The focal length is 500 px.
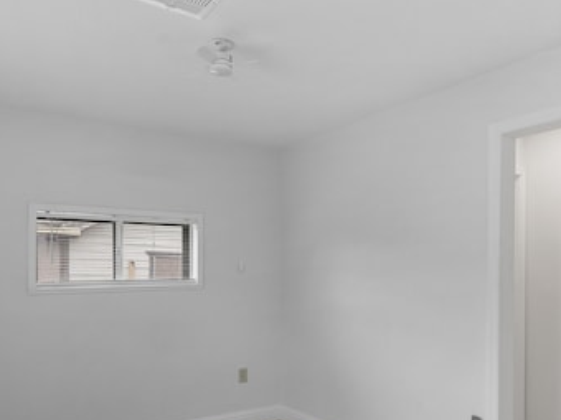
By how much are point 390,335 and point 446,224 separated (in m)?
0.86

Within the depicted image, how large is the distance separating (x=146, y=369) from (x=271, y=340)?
3.73 ft

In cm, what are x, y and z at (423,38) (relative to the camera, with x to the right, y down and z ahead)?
(68, -80, 248)

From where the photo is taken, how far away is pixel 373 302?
350 cm

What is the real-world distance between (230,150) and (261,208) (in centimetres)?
56

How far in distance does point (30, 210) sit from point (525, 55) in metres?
3.11

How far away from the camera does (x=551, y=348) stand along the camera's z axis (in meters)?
3.53

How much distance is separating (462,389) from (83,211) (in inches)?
109

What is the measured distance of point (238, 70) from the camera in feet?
9.40

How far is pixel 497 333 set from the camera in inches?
104

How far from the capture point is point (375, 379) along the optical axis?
3.42 m

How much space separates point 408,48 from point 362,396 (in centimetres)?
234

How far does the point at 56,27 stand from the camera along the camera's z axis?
237 cm

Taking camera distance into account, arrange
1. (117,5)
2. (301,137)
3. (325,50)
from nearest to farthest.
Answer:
(117,5)
(325,50)
(301,137)

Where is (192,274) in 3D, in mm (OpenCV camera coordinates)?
(-713, 532, 4050)

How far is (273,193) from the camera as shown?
4518 mm

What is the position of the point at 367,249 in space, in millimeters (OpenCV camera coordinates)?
(624, 294, 3593)

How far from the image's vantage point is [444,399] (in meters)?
2.92

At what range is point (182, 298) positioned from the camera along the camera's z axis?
394 centimetres

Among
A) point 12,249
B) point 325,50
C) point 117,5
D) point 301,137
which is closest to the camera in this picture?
point 117,5

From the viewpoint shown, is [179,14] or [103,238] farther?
[103,238]

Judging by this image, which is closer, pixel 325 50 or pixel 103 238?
pixel 325 50

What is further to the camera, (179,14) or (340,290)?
(340,290)
